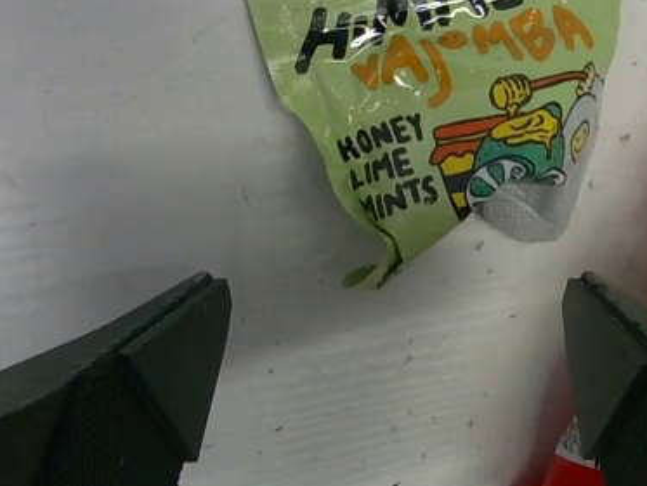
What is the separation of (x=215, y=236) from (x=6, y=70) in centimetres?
5.3

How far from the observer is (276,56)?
14.5 cm

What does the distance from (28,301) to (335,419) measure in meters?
0.080

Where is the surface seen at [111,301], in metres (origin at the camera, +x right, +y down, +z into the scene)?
(-0.046, 0.013, 0.158)

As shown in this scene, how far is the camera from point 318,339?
0.174m

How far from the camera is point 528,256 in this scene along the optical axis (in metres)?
0.181

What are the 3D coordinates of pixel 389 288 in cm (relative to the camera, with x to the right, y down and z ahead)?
(1.7, 1.2, 17.4)

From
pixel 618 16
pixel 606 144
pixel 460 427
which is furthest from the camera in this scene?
pixel 460 427

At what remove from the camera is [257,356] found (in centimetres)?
17.2

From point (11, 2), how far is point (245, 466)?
4.71 inches

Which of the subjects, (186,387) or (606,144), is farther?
(606,144)

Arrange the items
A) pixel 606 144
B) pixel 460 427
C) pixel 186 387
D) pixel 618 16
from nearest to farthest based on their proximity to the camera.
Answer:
pixel 186 387, pixel 618 16, pixel 606 144, pixel 460 427

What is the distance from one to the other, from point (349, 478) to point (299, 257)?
69 millimetres

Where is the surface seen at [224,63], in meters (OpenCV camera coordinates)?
(-0.021, -0.038, 0.146)

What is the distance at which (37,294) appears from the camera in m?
0.155

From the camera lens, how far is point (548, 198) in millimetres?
161

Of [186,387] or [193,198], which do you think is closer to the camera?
[186,387]

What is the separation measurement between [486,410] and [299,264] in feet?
0.246

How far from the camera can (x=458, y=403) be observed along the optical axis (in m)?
0.192

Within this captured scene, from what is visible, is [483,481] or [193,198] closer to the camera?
[193,198]

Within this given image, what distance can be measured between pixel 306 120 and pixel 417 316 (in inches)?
2.44

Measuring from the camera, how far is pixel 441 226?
144 mm

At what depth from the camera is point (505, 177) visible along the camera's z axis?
0.141 meters
